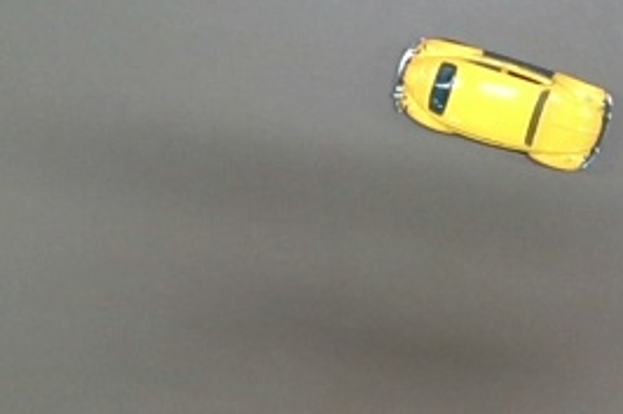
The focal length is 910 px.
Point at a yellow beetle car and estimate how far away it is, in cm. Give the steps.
Pixel: (469, 92)
Edges: (399, 70), (602, 135)
Span in the image = sqrt((602 - 399)**2 + (135 - 70)**2) = 213 px
Physical span ~ 10.9 cm
Depth = focal length * physical span / span in the image = 910 * 10.9 / 213 = 46.6 cm
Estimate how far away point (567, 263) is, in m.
0.508
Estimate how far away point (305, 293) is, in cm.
51.5
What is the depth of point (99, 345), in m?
0.522
